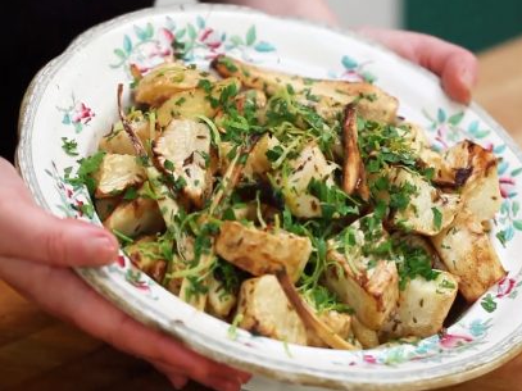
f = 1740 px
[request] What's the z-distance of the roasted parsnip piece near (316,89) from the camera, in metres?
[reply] 0.911 metres
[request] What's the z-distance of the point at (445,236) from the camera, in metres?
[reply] 0.842 metres
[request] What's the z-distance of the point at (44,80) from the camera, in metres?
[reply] 0.852 metres
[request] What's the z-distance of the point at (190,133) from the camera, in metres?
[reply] 0.831 metres
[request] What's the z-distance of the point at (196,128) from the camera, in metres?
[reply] 0.838 metres
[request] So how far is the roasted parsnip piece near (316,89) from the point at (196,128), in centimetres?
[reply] 9.6 centimetres
